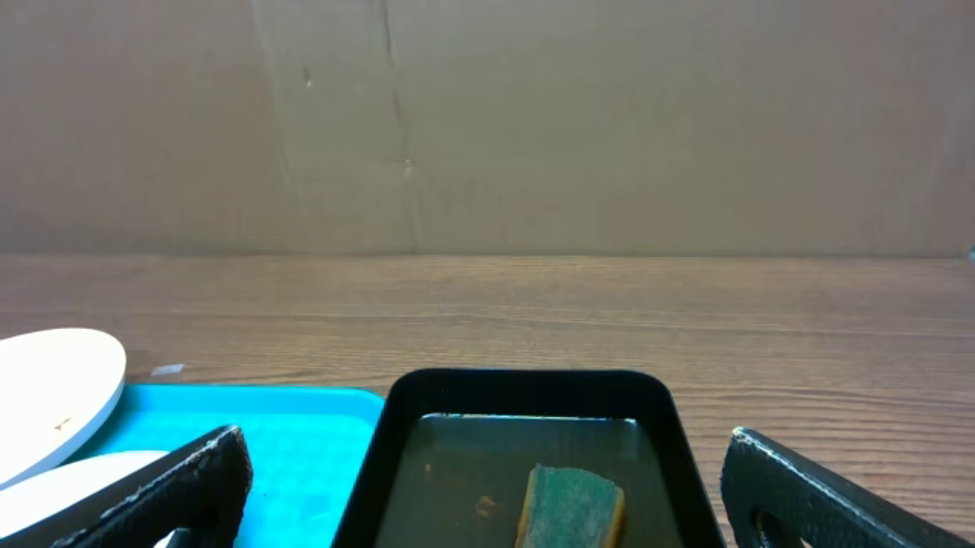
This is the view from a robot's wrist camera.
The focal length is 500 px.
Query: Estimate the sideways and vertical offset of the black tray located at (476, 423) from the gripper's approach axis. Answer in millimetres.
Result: left 7, then down 177
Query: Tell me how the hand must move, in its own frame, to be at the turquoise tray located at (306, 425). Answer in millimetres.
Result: left 132, then down 185, then forward 213
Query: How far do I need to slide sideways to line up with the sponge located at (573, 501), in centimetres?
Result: right 4.7
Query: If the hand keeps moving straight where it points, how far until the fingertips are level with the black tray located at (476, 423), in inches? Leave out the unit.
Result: 8.2
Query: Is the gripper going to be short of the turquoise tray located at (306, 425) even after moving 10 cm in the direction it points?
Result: yes
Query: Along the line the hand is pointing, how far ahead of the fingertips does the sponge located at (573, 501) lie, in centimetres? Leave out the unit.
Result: 11.6
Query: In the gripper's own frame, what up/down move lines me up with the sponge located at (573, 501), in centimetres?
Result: down 14.9
